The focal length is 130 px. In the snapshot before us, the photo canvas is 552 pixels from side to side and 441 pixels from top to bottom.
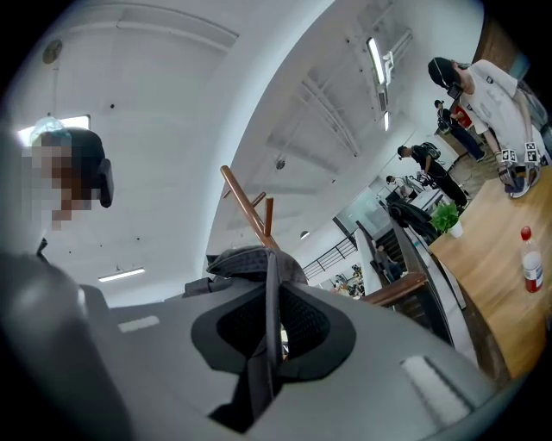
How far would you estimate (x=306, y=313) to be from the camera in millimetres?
76

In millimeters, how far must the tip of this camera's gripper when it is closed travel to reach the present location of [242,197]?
290

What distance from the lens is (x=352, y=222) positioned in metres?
4.304

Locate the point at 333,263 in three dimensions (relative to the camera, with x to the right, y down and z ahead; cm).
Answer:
(214.3, 168.7, 467.5)

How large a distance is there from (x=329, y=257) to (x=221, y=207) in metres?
4.705

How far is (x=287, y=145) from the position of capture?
2.168 m

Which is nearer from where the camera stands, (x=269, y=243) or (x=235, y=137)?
(x=269, y=243)

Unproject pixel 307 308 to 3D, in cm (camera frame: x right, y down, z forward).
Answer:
(2.0, 6.0, 7.6)

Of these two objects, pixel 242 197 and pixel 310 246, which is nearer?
pixel 242 197

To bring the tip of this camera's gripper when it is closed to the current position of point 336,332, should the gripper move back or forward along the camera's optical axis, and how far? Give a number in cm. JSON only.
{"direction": "back", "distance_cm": 4.9}

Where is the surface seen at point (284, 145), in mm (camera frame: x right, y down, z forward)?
(115, -1326, 2139)

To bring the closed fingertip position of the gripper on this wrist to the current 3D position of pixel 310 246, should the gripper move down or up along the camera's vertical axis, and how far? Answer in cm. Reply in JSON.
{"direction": "down", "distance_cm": 107.4}

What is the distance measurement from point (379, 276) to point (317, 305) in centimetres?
397.2

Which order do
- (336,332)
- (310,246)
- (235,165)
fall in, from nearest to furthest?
(336,332) < (235,165) < (310,246)

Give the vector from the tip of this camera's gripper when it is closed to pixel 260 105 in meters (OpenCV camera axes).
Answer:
(-0.097, -0.728, 0.517)

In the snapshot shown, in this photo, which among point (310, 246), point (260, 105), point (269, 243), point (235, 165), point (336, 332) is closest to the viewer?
point (336, 332)

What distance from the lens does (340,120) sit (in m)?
2.087

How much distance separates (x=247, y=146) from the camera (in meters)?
0.823

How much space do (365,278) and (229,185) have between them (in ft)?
11.350

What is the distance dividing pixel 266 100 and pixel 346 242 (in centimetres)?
475.7

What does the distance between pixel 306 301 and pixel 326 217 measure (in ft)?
15.600

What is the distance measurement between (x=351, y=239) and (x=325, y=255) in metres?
1.212

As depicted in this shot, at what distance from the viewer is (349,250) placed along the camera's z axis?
426.7cm

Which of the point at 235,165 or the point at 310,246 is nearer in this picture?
the point at 235,165

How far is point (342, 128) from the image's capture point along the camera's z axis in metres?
2.298

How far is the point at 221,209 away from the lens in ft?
3.912

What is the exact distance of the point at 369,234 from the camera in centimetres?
385.9
